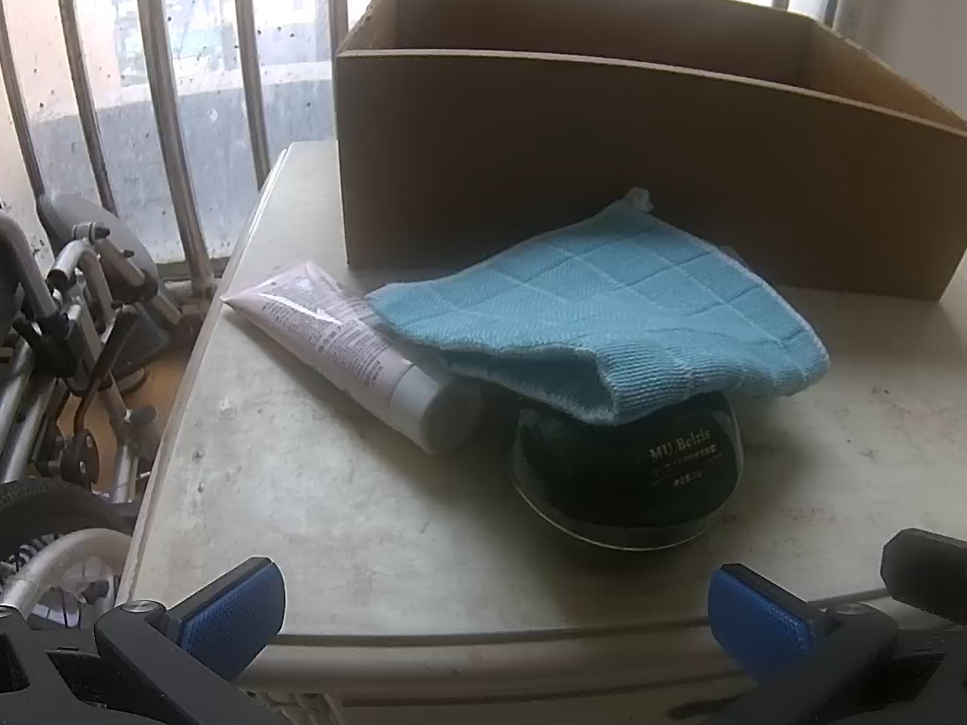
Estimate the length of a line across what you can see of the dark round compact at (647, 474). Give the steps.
Real size ≈ 7.6 cm
Endpoints: (513, 483), (742, 468)
Size in the image = √((742 - 513)² + (483 - 468)²) = 229 px
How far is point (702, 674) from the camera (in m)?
0.208
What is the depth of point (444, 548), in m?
0.230
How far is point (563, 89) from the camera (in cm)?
26.3
